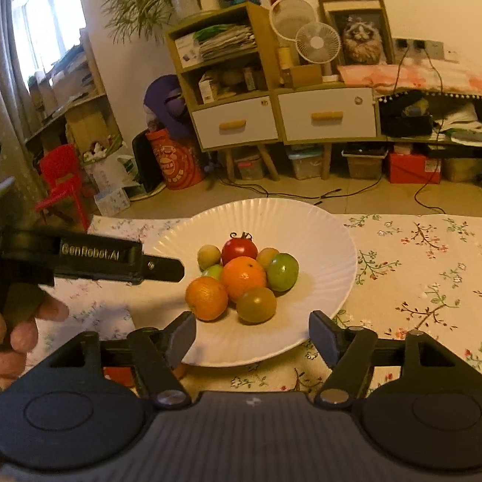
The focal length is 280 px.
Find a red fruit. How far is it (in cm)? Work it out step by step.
Location: (238, 246)
Endpoints: (221, 250), (254, 244)
Size in pixels = √((254 - 221)² + (250 - 244)²) = 34 px
Actual size ≈ 3.2 cm
Depth = focal length × actual size / size in pixels = 280 × 3.2 / 34 = 26.4 cm
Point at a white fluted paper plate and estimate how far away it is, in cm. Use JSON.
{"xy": [296, 228], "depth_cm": 28.2}
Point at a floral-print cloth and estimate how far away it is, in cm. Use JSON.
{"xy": [471, 281], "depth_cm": 19.5}
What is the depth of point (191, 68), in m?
0.94
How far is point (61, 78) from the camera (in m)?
1.42
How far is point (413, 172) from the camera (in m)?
0.91
